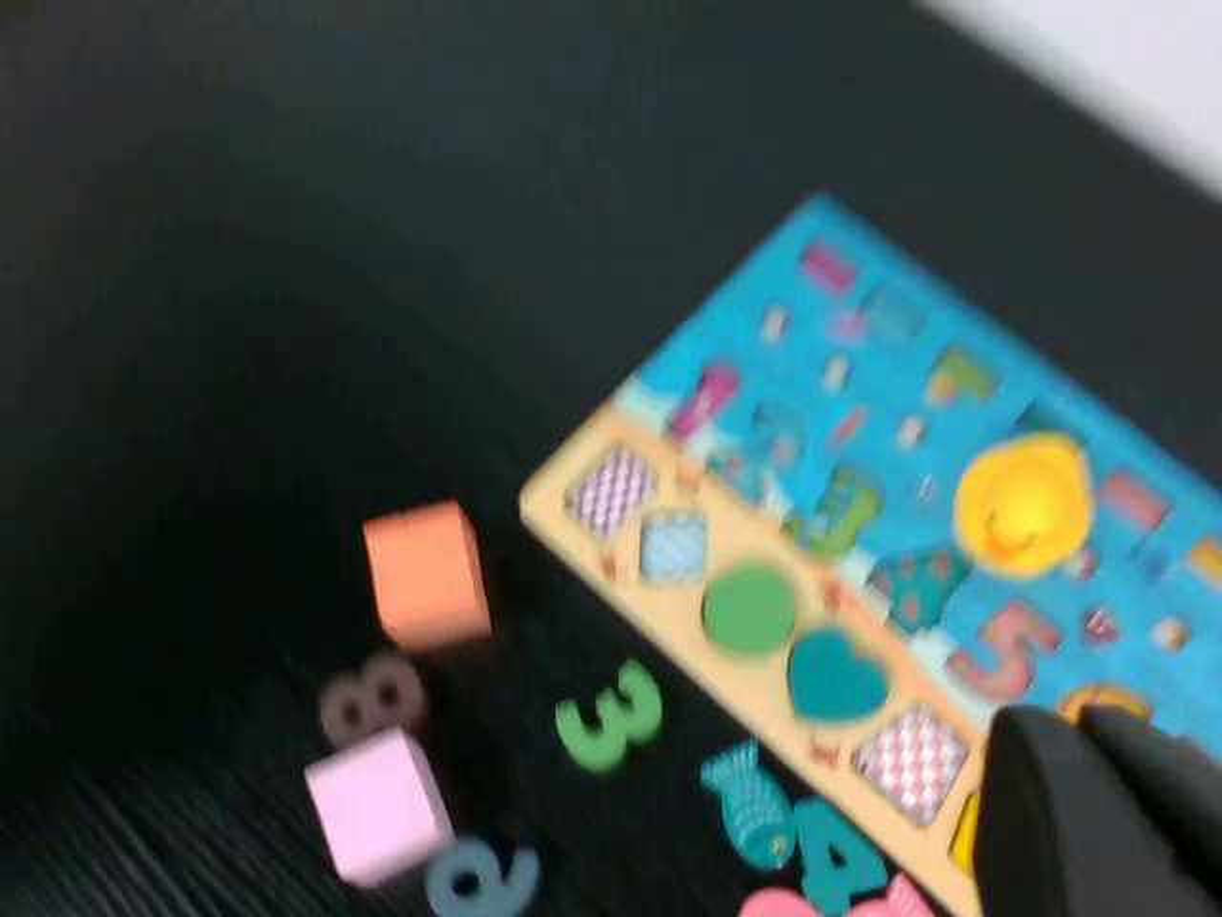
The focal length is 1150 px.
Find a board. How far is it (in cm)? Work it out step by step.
Pixel: (841, 325)
Endpoints: (762, 742), (1079, 390)
Apparent span = sqrt((1079 - 762)^2 + (742 - 390)^2) = 474 px
Actual span ≈ 19.8 cm
Distance from the camera = focal length * actual span / apparent span = 1150 * 19.8 / 474 = 48.0 cm
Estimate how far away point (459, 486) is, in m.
0.48
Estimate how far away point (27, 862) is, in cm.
43.7
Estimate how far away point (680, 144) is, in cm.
53.6
